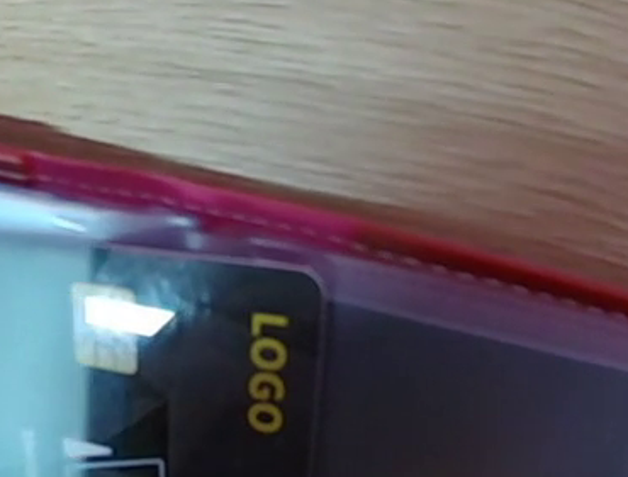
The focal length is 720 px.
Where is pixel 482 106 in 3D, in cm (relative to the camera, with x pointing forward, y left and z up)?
(7.3, -1.8, 1.4)

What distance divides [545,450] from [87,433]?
6.0 centimetres

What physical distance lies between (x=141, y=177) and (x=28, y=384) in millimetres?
34

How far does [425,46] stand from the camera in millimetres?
73

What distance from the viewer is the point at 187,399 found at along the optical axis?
0.282ft

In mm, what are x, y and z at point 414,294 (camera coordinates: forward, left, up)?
(78, -11, -6)

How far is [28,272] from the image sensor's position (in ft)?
0.289

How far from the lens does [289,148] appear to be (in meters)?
0.081

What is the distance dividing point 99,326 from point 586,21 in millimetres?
68

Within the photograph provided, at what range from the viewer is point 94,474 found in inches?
3.64

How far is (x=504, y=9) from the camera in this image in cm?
7.0

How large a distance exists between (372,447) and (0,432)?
0.181 ft

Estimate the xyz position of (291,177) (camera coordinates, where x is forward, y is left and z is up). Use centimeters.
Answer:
(8.1, 0.3, 0.7)

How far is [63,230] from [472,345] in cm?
5.1

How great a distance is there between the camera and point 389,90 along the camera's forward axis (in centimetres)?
7.6

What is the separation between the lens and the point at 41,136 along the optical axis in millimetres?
89

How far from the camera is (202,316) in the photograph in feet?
0.272

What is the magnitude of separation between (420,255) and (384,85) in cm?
1.9
